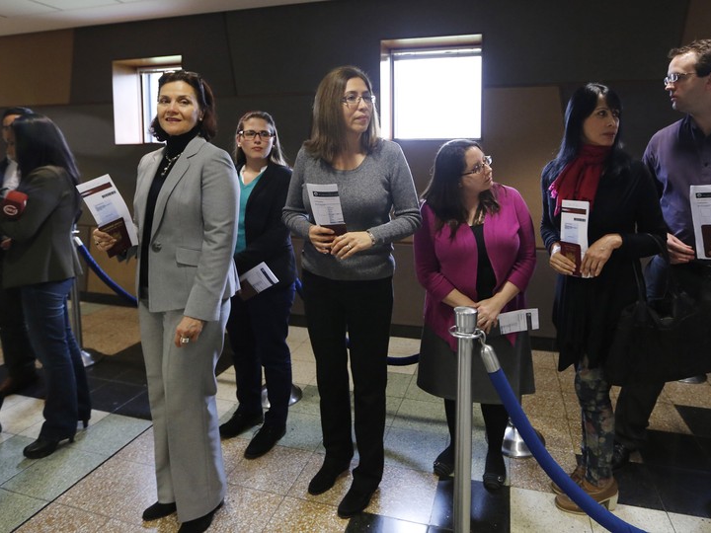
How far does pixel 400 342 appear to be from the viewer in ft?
13.5

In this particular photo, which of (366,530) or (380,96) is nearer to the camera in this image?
(366,530)

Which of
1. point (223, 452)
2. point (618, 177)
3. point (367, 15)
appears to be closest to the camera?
point (618, 177)

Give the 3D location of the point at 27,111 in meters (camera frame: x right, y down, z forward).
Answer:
(-1.53, -0.73, 2.44)

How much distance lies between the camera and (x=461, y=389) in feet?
4.52

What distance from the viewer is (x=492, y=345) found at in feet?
6.30

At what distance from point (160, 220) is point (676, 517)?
2172 mm

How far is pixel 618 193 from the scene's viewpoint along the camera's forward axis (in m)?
1.66

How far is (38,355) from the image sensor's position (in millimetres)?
2436

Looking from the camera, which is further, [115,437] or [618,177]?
[115,437]

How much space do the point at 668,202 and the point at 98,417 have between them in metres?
2.96

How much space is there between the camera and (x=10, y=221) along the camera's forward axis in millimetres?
2254

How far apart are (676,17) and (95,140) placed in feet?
16.4

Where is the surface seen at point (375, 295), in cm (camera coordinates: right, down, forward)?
(8, 11, 184)

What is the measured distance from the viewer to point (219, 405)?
296 cm

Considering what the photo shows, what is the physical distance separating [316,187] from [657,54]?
10.0 ft

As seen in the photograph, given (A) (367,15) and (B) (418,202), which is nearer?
(B) (418,202)

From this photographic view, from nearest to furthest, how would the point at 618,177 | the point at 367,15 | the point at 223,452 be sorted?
the point at 618,177 → the point at 223,452 → the point at 367,15

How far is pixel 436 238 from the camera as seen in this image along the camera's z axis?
1.91 metres

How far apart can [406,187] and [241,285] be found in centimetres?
92

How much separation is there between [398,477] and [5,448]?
1.88 metres

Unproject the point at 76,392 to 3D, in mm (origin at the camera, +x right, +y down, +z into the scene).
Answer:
(-1351, 612, 2523)

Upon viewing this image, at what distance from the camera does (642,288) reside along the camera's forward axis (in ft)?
5.45
